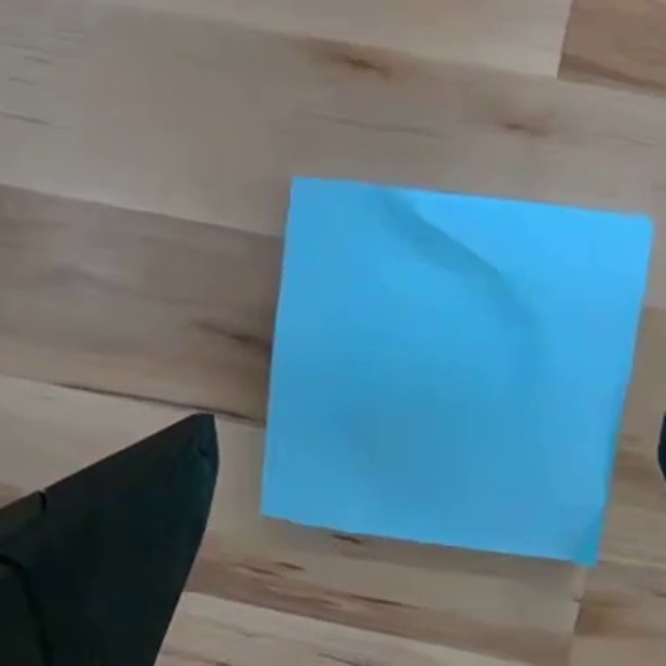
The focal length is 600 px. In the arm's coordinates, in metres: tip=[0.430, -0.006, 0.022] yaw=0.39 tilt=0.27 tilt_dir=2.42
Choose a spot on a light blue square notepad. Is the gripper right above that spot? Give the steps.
Light blue square notepad: pixel (463, 296)
Going straight down, the gripper lands at: (451, 411)
Gap right in the image ≈ 0.003 m
Gap up in the image ≈ 0.025 m
Image right, in the arm's axes = (cos(yaw), sin(yaw)) = (cos(0.39), sin(0.39)) = (0.925, 0.380)
Image up, in the arm's axes = (-sin(yaw), cos(yaw)) = (-0.380, 0.925)
Move = gap right × image right + gap up × image up = 0.003 × (0.925, 0.380) + 0.025 × (-0.380, 0.925) = (-0.007, 0.024) m
Goal = tip + move = (0.430, -0.006) + (-0.007, 0.024) = (0.423, 0.018) m
Distance to move = √((-0.007)² + 0.024²) = 0.025 m
Lined up (within 0.02 m)? 0.025 ≥ 0.02, so no
